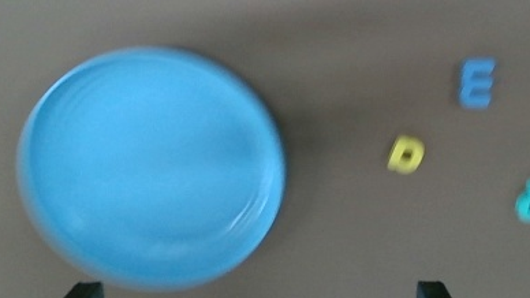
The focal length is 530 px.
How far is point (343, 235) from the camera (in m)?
0.453
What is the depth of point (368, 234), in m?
0.453
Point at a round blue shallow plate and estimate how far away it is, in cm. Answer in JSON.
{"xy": [152, 156], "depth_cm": 41.9}
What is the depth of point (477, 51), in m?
0.410
